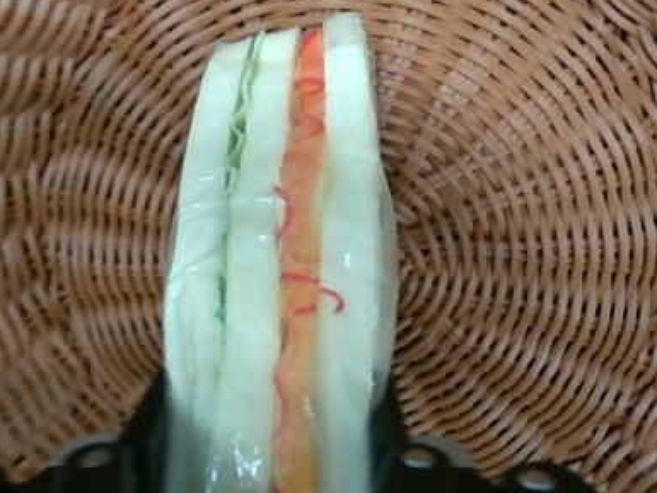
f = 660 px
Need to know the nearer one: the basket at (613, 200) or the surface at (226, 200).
The surface at (226, 200) is nearer.
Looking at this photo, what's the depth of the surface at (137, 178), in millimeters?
Estimated at 227mm.
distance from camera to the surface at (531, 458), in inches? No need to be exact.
Close to 9in.
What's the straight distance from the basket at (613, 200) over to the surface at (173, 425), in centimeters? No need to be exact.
Straight line: 15cm.
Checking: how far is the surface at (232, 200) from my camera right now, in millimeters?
Roughly 163mm.
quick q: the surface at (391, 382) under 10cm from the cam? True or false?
False.
